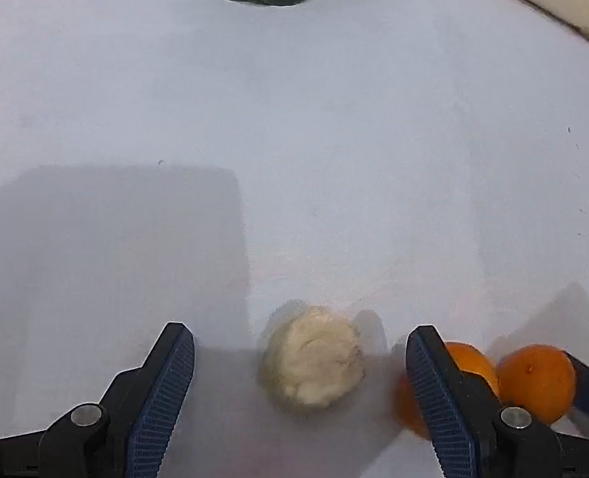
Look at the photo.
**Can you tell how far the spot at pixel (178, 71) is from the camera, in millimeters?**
164 millimeters

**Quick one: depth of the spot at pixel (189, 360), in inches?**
4.6 inches

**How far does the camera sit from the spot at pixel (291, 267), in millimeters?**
145 millimeters

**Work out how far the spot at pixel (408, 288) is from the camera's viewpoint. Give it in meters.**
0.153 meters

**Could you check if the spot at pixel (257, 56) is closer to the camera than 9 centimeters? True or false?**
False

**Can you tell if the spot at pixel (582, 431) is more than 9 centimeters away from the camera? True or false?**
True

